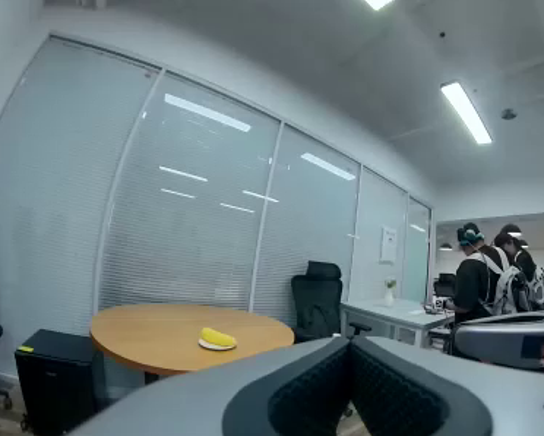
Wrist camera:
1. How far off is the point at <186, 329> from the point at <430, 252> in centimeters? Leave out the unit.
372
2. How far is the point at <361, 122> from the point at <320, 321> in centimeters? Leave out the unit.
242
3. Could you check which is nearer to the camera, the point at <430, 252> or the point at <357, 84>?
point at <357, 84>
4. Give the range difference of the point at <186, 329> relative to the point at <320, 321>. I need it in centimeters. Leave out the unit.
-62
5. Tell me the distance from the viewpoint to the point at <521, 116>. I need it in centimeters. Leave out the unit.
170
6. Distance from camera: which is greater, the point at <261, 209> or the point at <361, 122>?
point at <361, 122>
